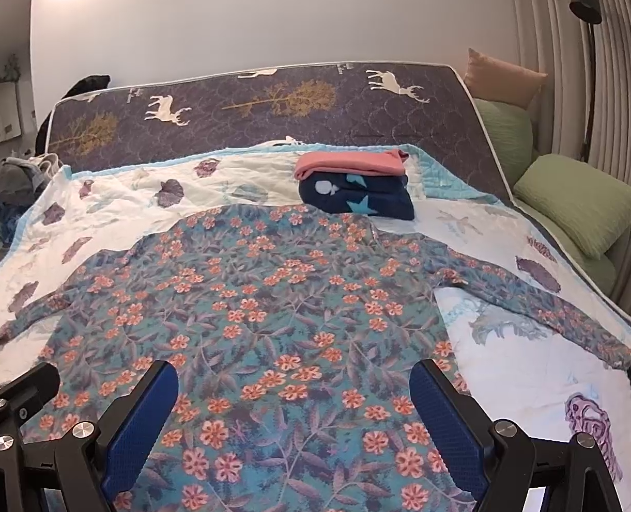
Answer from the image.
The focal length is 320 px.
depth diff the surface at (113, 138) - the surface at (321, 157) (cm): 58
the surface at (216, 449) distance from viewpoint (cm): 17
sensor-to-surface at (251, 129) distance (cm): 111
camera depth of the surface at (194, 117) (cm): 116
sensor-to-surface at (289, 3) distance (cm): 115
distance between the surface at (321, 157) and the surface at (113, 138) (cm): 112
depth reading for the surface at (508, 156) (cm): 112
